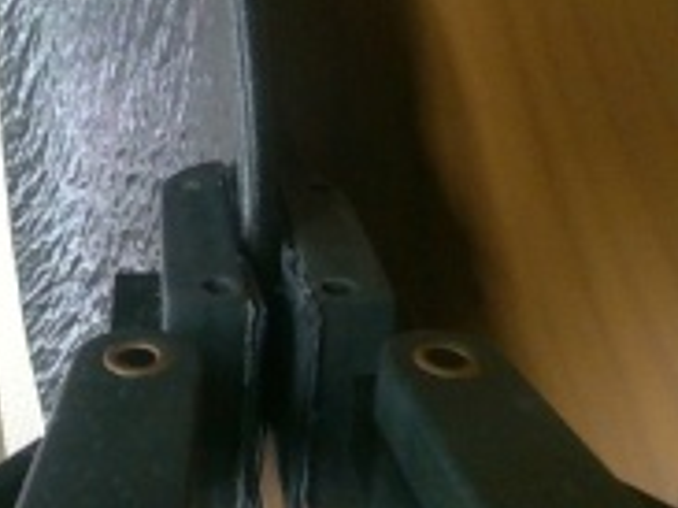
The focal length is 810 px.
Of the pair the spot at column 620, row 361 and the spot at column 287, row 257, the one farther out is the spot at column 620, row 361.
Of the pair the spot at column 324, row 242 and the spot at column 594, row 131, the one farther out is the spot at column 594, row 131.
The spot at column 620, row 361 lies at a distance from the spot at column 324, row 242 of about 5.0 cm.
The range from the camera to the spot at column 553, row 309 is 12.5 cm.
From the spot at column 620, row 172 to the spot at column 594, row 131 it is 0.7 cm.
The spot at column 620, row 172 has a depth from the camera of 11.4 cm.
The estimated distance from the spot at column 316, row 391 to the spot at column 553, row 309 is 5.5 cm.
